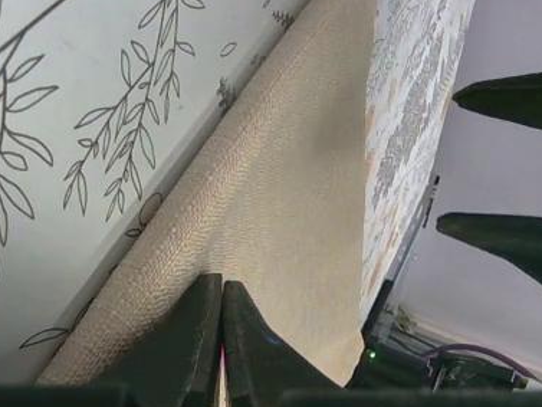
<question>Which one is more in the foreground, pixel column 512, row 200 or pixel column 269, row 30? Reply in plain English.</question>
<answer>Pixel column 269, row 30, by the look of it.</answer>
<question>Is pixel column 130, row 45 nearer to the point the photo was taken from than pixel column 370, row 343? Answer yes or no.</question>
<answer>Yes.</answer>
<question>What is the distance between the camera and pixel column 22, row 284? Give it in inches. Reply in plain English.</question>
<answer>Maybe 3.4 inches.</answer>
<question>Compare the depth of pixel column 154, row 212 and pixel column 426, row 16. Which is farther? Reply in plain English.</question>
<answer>Pixel column 426, row 16, it's more distant.</answer>
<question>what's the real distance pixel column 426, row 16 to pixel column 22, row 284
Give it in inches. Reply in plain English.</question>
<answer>Just about 12.3 inches.</answer>
